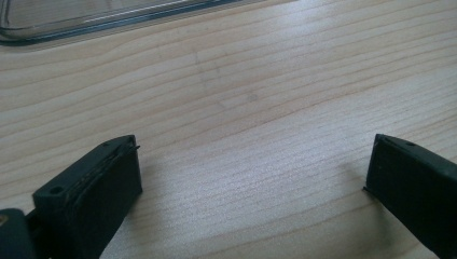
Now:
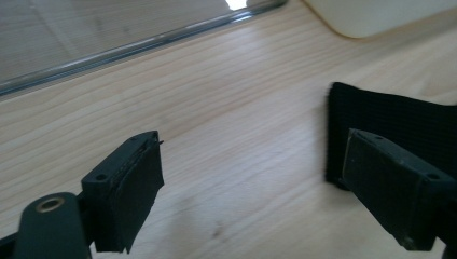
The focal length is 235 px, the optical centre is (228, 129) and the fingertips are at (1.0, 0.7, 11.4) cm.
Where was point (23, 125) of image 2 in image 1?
[73, 80]
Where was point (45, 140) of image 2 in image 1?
[98, 103]
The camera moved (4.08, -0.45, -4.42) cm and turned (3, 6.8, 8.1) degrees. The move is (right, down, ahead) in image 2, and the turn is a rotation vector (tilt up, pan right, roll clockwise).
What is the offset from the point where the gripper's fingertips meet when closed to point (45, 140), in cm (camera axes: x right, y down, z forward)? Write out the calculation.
Same point in image 1: (98, 103)
Lens distortion: small
With the camera's turn undone = (98, 103) rotated by (-3, -6.8, -8.1) degrees = (58, 136)
Parallax in x = 58 - 45 = 13 px
Pixels from centre = 58 - 228 = -170 px
Depth = (focal length * move right - pixels from centre * move ahead) / parallax = (235 * 4.08 - (-170) * (-4.42)) / 13 = (958.8 - 751.4) / 13 = 207.4 / 13 = 16.0 cm
Right of the camera = (x - centre x) * depth / focal length = (45 - 228) * 16.0 / 235 = -12.5 cm
Down from the camera = (y - centre y) * depth / focal length = (140 - 129) * 16.0 / 235 = 0.7 cm
From the fingertips = (right, down, depth) - fingertips = (-12.5, 0.7, 16.0) - (1.0, 0.7, 11.4) = (-13.5, 0.0, 4.6) cm
Between the fingers? no
